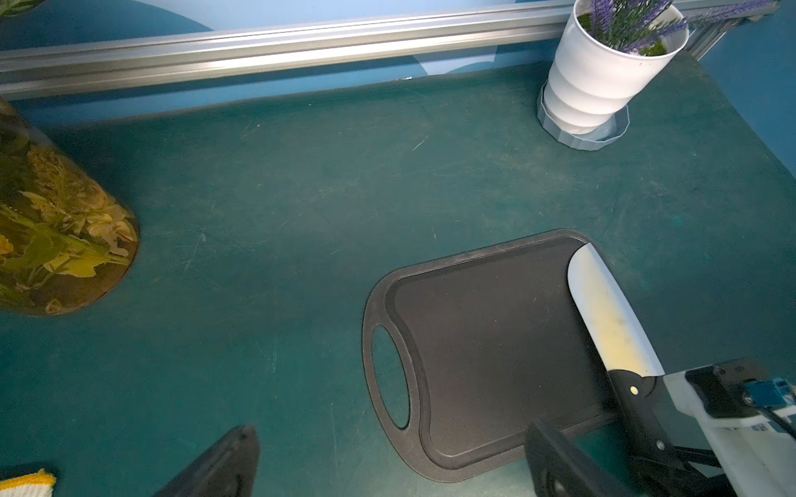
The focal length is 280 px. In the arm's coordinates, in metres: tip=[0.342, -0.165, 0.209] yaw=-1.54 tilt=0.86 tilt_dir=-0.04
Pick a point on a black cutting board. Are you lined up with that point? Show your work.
Black cutting board: pixel (479, 316)
Going straight down, the gripper lands at: (378, 398)
Offset right in the picture ~ 0.109 m
Offset up in the picture ~ 0.076 m
Picture right, in the arm's axes = (cos(yaw), sin(yaw)) = (cos(-1.54), sin(-1.54)) = (0.031, -1.000)
Picture up, in the arm's axes = (-sin(yaw), cos(yaw)) = (1.000, 0.031)
Move = offset right * picture right + offset up * picture up = 0.109 * (0.031, -1.000) + 0.076 * (1.000, 0.031) = (0.079, -0.107) m
Goal = tip + move = (0.342, -0.165) + (0.079, -0.107) = (0.421, -0.272) m
Length of the move = sqrt(0.079**2 + (-0.107)**2) = 0.133 m
Lined up (within 0.02 m)? 0.133 >= 0.02, so no
